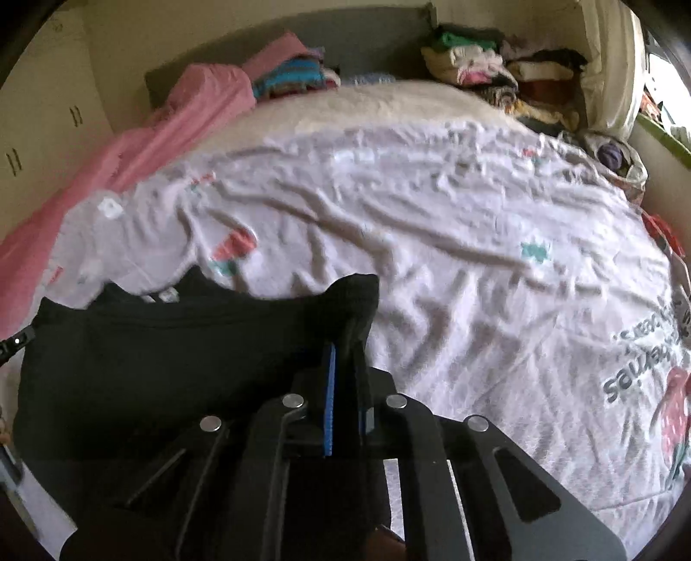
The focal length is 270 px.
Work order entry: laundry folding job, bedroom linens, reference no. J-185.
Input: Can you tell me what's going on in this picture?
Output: A black gripper is over a dark garment laid on a bed with a wrinkled printed sheet, with piles of folded clothes at the far end.
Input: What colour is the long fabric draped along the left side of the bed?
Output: The long draped fabric is pink.
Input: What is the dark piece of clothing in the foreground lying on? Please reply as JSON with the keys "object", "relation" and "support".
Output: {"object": "black garment", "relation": "on", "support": "bed"}
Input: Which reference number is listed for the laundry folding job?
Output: J-185
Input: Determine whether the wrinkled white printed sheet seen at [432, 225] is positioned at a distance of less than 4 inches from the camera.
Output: no
